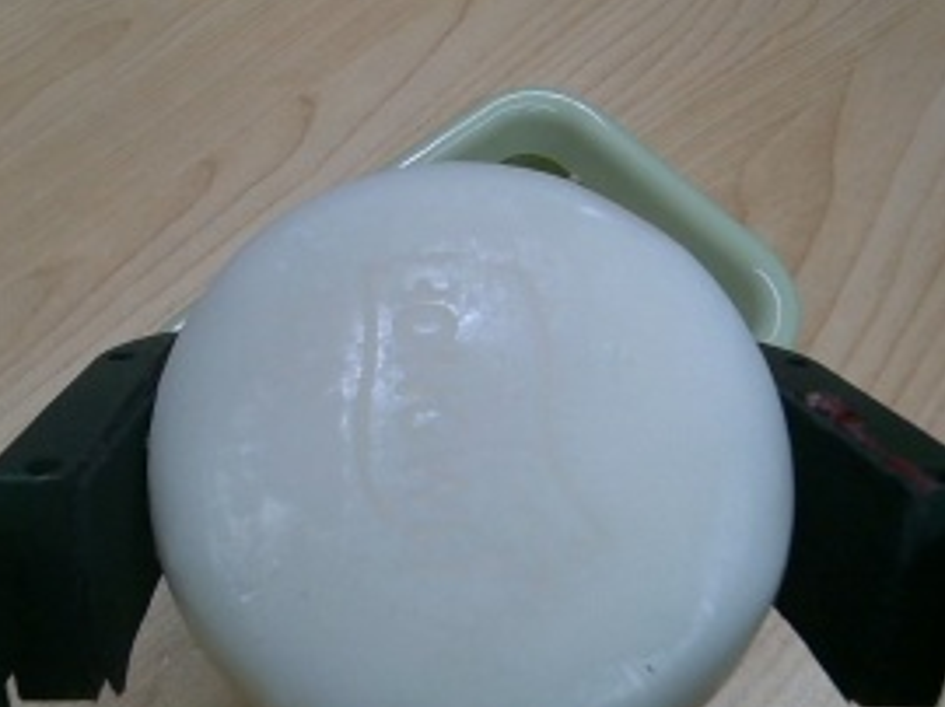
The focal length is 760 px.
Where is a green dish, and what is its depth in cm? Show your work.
Position in the image: (733, 250)
Edges: (460, 120), (788, 276)
Size in pixels = √((788 − 460)² + (276 − 120)²) = 363 px
Physical size ≈ 7.6 cm
Depth = focal length × physical size / size in pixels = 760 × 7.6 / 363 = 15.9 cm
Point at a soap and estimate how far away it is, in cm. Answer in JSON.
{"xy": [470, 460], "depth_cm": 6.9}
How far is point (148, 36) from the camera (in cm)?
21.9
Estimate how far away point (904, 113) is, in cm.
21.4
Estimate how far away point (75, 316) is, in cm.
18.1
